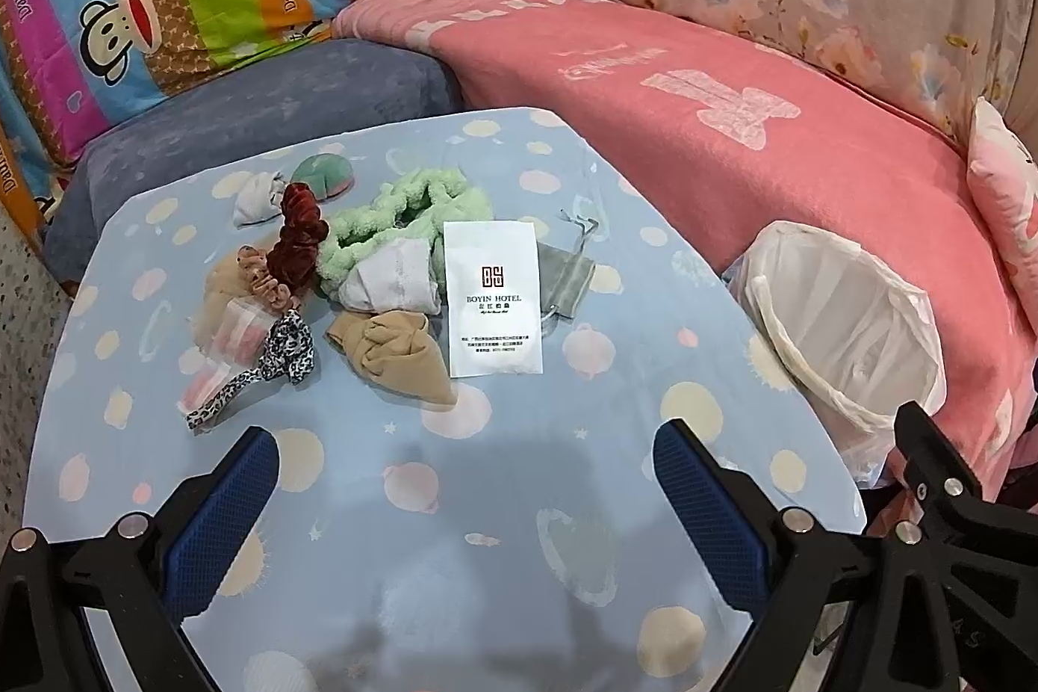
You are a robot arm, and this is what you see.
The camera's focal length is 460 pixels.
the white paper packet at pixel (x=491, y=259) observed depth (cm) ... 33.3
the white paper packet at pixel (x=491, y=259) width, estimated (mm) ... 67
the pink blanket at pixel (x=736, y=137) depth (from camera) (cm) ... 49.6
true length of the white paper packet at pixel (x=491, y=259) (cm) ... 11.0
